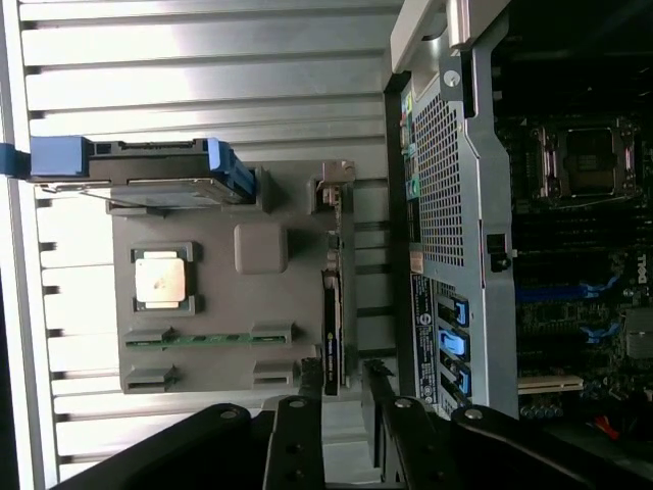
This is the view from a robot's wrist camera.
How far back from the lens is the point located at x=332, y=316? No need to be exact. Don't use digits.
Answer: Twenty-nine centimetres
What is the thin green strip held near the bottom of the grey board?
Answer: A memory module
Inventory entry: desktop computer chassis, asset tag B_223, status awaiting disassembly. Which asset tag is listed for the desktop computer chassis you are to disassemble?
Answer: The asset tag listed for the chassis is B_223.
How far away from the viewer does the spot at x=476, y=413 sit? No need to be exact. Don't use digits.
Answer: Ten centimetres
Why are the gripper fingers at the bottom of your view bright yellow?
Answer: They aren't yellow; they're black.
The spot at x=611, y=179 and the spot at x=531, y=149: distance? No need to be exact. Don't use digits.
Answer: Eight centimetres
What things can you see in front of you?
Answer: Computer case, grey board with computer parts, ribbed metal surface, black gripper
